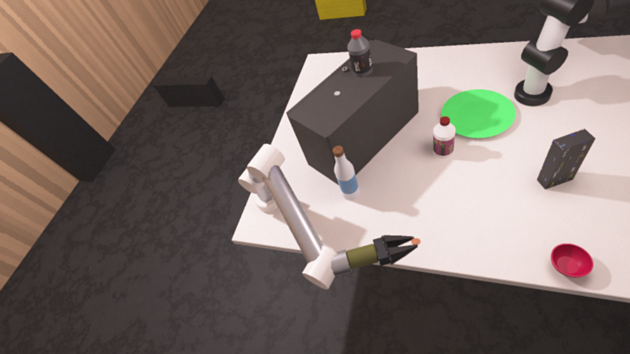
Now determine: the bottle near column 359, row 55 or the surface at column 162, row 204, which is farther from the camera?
the surface at column 162, row 204
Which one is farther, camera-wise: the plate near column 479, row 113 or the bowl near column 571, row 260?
the plate
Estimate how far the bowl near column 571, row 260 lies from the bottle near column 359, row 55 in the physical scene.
~0.80 m
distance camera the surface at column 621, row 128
~1.10 m
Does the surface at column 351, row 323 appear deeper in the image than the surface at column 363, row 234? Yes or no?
yes
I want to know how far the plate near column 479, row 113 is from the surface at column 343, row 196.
~0.58 m
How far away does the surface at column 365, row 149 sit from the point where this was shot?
~1.21 m
